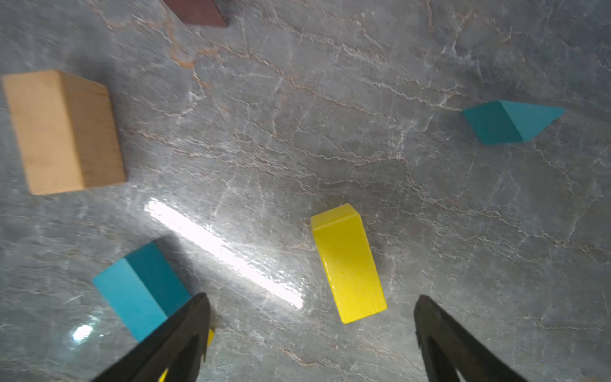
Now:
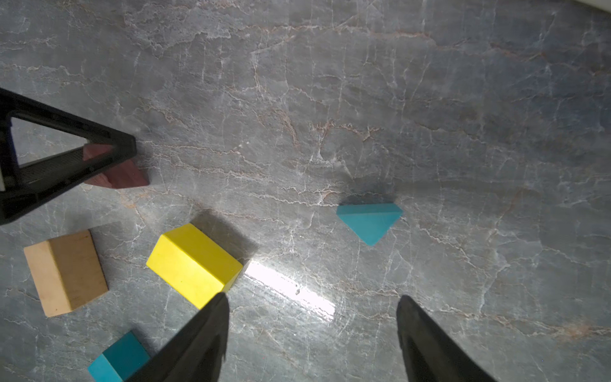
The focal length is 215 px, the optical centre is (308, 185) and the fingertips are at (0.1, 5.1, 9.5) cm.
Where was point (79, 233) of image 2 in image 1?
[96, 86]
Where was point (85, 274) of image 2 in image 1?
[102, 146]
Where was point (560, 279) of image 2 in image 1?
out of view
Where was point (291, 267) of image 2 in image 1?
[393, 175]
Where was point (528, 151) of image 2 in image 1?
out of view
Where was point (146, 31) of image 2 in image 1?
out of view
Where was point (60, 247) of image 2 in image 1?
[73, 91]
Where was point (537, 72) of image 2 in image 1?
out of view
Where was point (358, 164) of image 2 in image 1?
[492, 68]
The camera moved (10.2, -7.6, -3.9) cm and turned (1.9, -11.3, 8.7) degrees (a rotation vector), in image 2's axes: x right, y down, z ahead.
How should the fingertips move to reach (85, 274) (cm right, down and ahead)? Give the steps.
Match in image 1: (102, 146)
Lens distortion: small, but non-square pixels can throw off triangulation
Depth by eye: about 19.4 cm
Right of the camera: about -20.2 cm
Down from the camera: about 7.5 cm
From the fingertips = (right, down, depth) - fingertips = (-20.2, 7.5, 19.4) - (0.1, 5.1, 9.5) = (-20.3, 2.4, 9.9) cm
Between the fingers? no
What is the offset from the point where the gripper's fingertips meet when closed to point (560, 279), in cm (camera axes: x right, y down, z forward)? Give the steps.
Match in image 1: out of view, so can't triangulate
Depth by eye: about 14.7 cm
Right of the camera: about 17.3 cm
Down from the camera: about 6.0 cm
From the fingertips = (right, down, depth) - fingertips = (17.3, 6.0, 14.7) - (0.1, 5.1, 9.5) = (17.2, 0.9, 5.2) cm
Between the fingers? no
